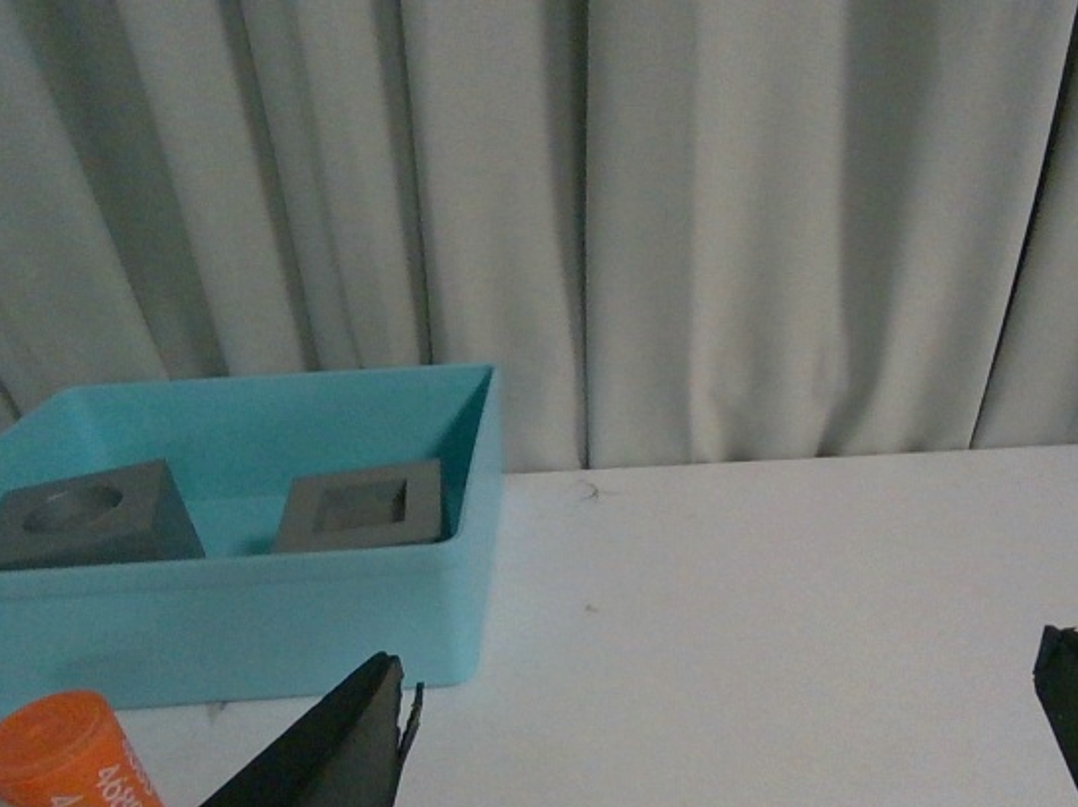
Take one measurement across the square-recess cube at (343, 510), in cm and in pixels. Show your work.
Physical size ~ 9.0 cm
Edge pixels: (283, 517), (440, 500)
Apparent size = sqrt((440 - 283)**2 + (517 - 500)**2) = 158 px
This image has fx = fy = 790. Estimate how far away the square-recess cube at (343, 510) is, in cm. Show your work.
Depth = focal length * physical size / apparent size = 790 * 9.0 / 158 = 45.0 cm
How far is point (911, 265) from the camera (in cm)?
57.0
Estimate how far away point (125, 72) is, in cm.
49.1
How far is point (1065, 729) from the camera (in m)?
0.096
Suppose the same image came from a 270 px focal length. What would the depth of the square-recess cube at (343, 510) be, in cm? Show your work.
Depth = focal length * physical size / apparent size = 270 * 9.0 / 158 = 15.4 cm
